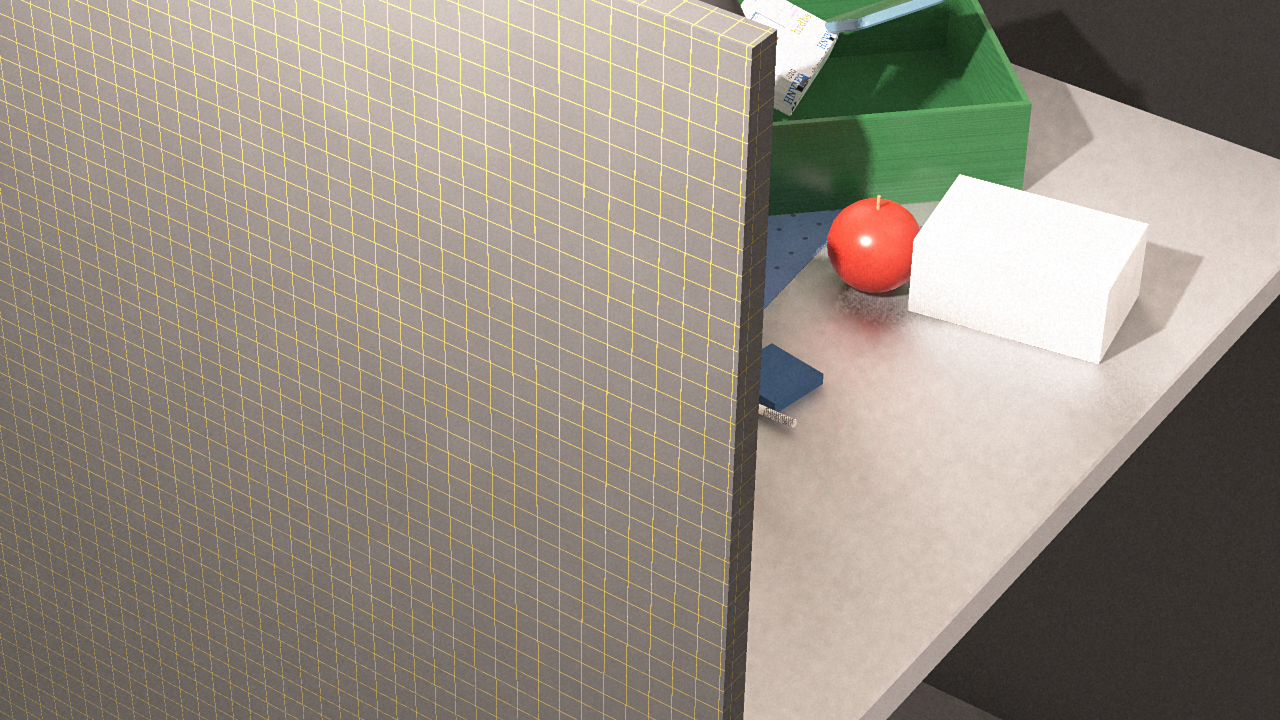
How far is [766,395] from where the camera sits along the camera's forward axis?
6.353 feet

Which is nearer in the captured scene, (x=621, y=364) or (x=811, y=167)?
(x=621, y=364)

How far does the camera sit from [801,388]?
1.944 meters

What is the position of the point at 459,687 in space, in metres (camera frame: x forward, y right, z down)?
(1.645, -0.099, 0.179)

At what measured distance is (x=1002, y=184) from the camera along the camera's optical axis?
2.133 m

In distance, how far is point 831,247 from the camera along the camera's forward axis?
2.023 meters

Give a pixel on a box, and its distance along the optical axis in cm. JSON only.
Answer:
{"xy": [1027, 268], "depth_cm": 196.5}

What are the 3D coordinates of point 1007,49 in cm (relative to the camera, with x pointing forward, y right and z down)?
(254.3, 31.0, -26.2)

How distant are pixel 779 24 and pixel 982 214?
234 mm

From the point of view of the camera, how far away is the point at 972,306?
2000 millimetres

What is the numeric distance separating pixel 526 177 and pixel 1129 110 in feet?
3.041

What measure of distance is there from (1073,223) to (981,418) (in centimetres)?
16.3

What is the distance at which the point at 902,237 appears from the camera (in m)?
2.007

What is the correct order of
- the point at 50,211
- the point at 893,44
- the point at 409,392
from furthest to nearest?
1. the point at 893,44
2. the point at 50,211
3. the point at 409,392

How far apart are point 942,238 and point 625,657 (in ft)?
1.783

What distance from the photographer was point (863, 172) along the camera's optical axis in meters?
2.105

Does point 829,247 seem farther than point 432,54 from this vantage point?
Yes

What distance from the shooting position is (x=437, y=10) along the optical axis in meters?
1.388
